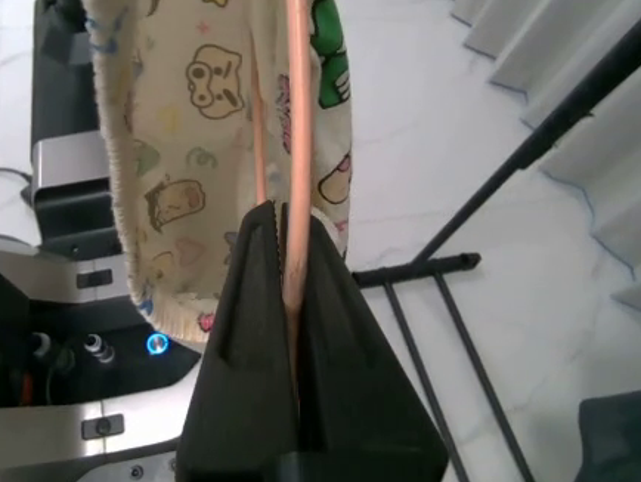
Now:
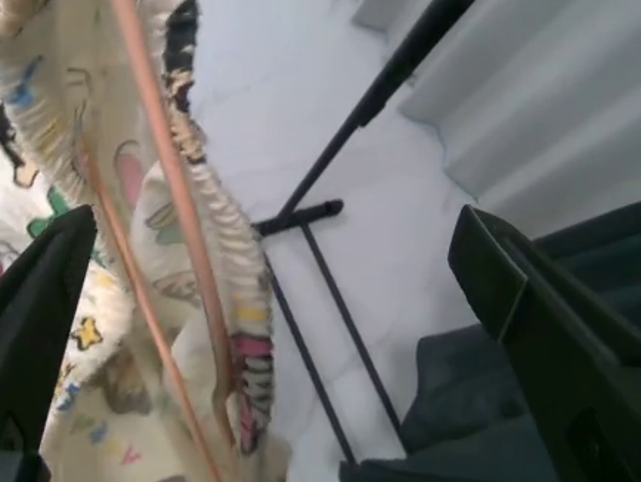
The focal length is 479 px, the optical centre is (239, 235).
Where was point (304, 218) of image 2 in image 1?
[439, 267]
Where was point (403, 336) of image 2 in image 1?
[547, 406]
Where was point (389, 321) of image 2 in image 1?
[529, 388]
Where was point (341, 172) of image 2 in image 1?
[479, 229]
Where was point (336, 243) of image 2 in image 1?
[471, 297]
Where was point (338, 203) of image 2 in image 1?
[476, 256]
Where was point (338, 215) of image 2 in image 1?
[475, 269]
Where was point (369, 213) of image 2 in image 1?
[508, 272]
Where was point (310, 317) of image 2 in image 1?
[441, 370]
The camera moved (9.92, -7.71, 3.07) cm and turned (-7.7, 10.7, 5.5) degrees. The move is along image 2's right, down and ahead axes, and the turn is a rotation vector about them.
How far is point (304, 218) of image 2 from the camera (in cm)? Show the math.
In image 1: (439, 267)
Lens distortion: small
Corrected for the turn = (439, 267) rotated by (7.7, -10.7, -5.5) degrees = (340, 188)
Shift in x = 340 − 304 = 36 px
Pixels from centre = 340 − 239 = 101 px
Depth = (focal length × move right − pixels from centre × move ahead) ÷ shift = (479 × 9.92 − 101 × 3.07) ÷ 36 = (4751.68 − 310.07) ÷ 36 = 4441.61 ÷ 36 = 123.4 cm
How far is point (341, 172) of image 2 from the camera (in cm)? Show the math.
In image 1: (479, 229)
Lens distortion: small
Corrected for the turn = (479, 229) rotated by (7.7, -10.7, -5.5) degrees = (373, 149)
Shift in x = 373 − 341 = 32 px
Pixels from centre = 373 − 239 = 134 px
Depth = (focal length × move right − pixels from centre × move ahead) ÷ shift = (479 × 9.92 − 134 × 3.07) ÷ 32 = (4751.68 − 411.38) ÷ 32 = 4340.3 ÷ 32 = 135.6 cm
